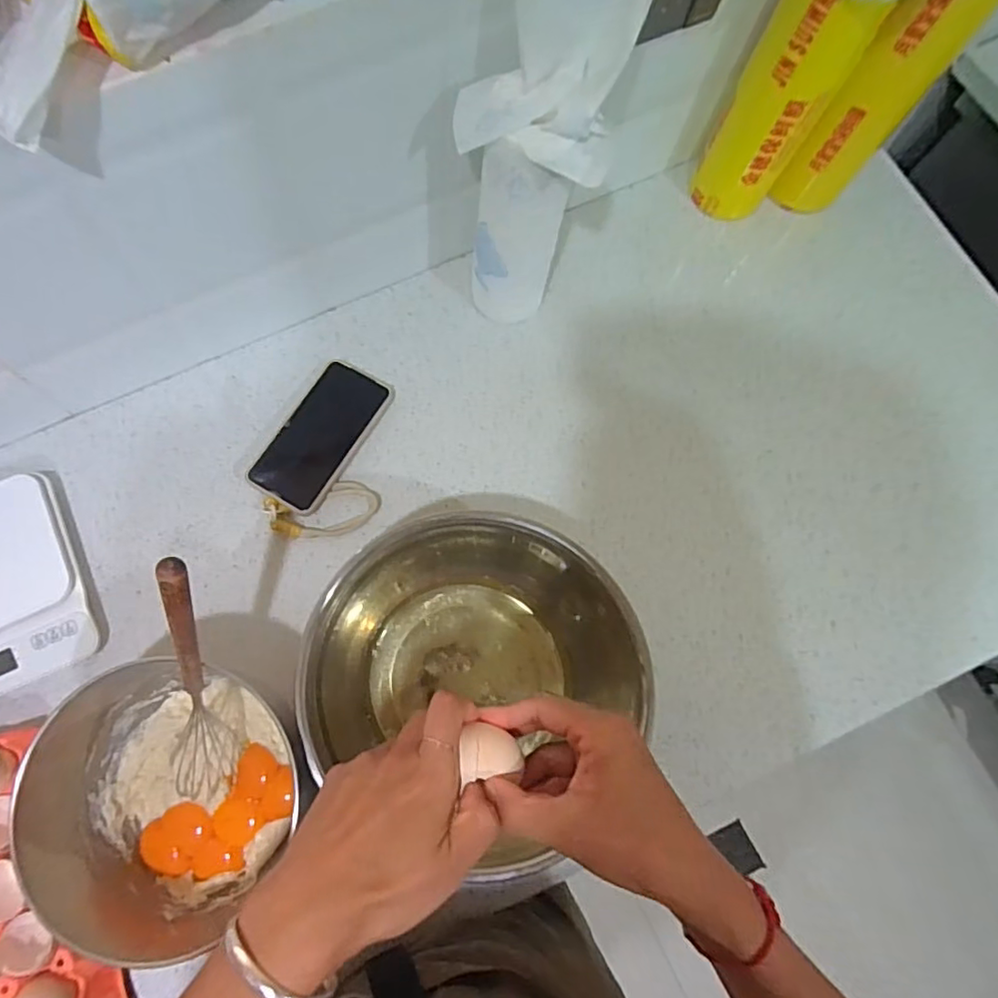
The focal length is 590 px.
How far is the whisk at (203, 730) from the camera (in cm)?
44.8
